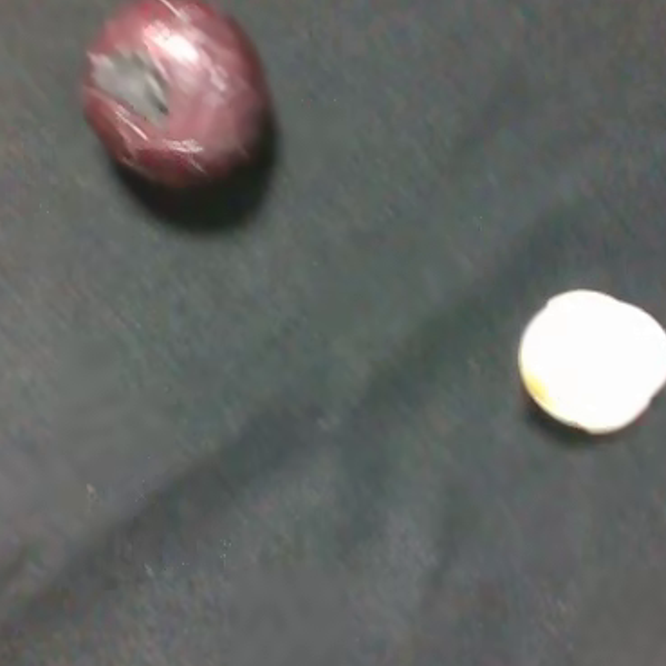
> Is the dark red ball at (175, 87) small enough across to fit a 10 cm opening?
Yes.
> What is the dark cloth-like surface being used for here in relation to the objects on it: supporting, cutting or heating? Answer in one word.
Supporting
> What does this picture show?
A shiny dark red round object and a bright white roundish object rest apart on a dark, slightly creased cloth-like surface.
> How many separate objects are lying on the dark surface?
There are two objects on the surface.
